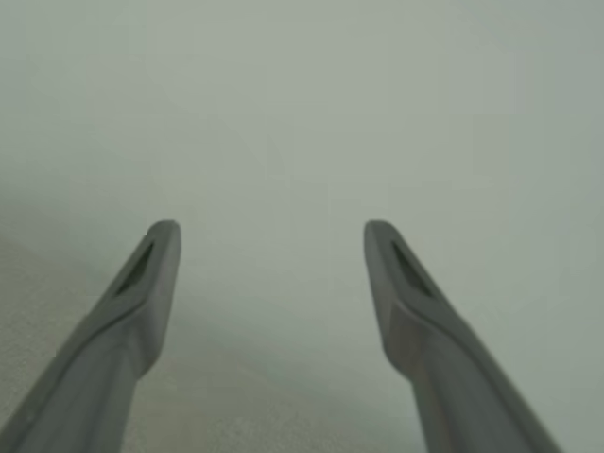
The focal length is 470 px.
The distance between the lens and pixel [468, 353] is 8 cm.
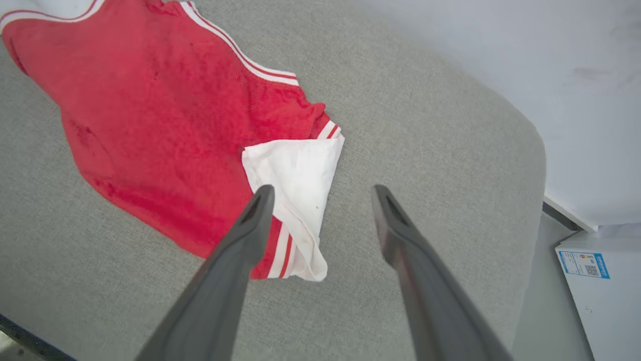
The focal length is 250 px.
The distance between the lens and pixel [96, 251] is 20 cm.
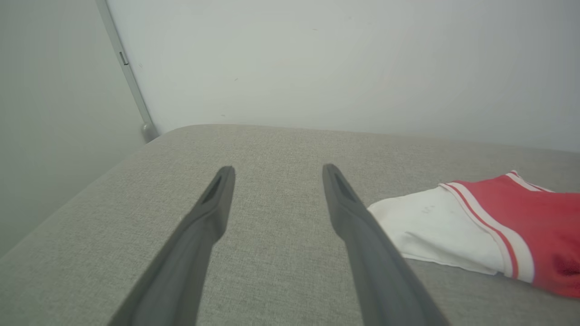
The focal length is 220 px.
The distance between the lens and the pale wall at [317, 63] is 53 cm.
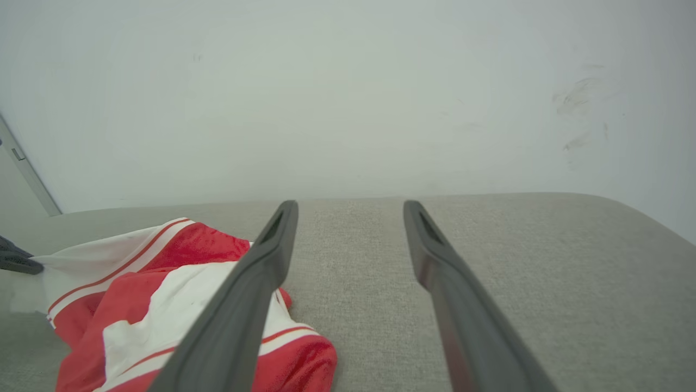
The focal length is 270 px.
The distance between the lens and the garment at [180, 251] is 28 cm.
